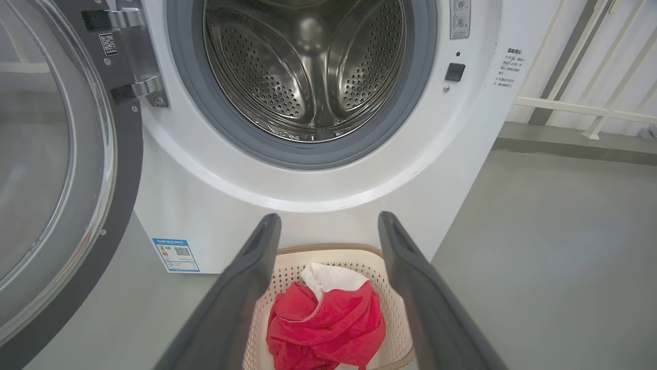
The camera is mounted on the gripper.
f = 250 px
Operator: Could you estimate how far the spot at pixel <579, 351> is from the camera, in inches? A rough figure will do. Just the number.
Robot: 21
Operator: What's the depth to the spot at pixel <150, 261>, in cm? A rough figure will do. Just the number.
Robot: 63
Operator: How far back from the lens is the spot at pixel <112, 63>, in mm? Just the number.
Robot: 268
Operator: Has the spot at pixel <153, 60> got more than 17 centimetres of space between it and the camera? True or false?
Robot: true
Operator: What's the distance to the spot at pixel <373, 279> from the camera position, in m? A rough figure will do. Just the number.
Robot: 0.53
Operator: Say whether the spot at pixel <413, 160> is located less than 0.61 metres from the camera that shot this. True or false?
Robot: true
